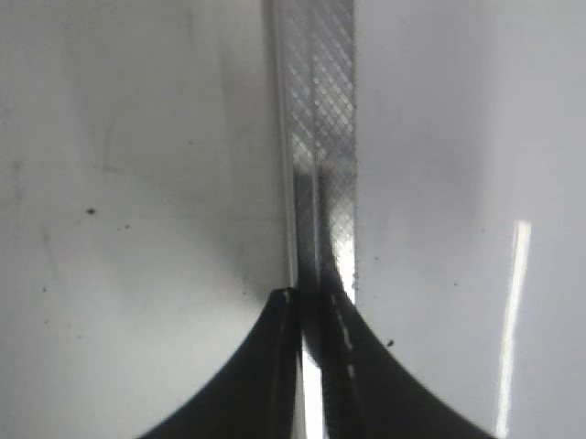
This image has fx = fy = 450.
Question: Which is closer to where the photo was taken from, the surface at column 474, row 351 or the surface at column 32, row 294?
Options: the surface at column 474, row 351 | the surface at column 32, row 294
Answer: the surface at column 32, row 294

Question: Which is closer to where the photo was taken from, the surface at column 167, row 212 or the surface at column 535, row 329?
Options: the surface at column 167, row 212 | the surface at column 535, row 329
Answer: the surface at column 167, row 212

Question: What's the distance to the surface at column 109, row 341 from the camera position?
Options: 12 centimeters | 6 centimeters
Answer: 12 centimeters

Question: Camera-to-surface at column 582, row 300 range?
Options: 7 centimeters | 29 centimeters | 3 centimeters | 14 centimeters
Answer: 14 centimeters

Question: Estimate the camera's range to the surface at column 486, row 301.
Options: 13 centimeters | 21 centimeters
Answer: 13 centimeters

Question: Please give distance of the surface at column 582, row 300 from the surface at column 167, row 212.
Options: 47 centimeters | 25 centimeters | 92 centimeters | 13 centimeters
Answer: 13 centimeters

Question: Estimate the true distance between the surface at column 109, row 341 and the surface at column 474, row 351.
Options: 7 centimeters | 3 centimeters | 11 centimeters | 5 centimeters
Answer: 11 centimeters

